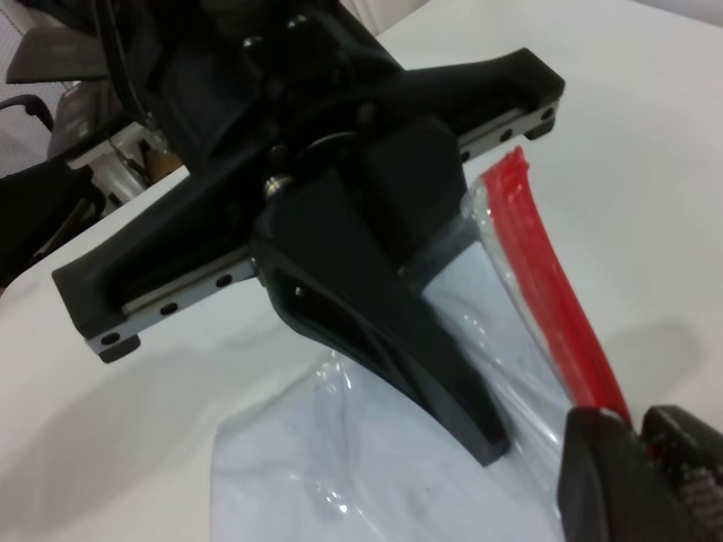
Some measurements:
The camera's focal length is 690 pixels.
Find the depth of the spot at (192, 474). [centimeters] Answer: Depth: 30.8 cm.
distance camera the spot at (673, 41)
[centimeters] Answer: 35.9 cm.
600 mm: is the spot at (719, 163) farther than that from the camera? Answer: nope
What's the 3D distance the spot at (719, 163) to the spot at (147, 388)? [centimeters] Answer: Best guess: 29.2 cm.
